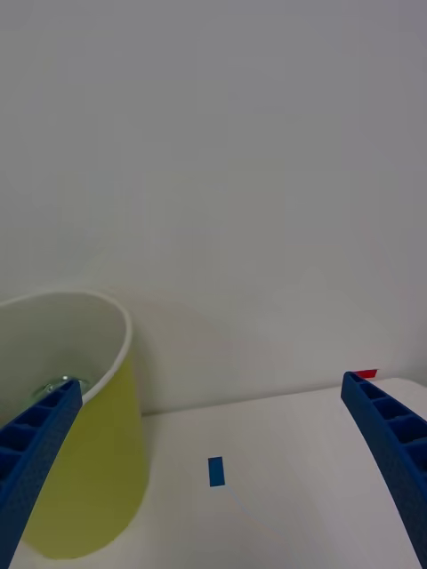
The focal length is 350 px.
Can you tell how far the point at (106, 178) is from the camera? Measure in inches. Close to 13.6 inches.
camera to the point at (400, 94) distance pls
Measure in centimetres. It's roughly 33.7 centimetres from the lens.
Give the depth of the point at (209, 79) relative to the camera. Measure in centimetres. I'd say 31.2 centimetres.
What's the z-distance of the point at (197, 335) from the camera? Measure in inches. The camera is 18.3 inches from the point at (197, 335).
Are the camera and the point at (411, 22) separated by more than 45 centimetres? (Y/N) N
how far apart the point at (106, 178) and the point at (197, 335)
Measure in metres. approx 0.226 metres
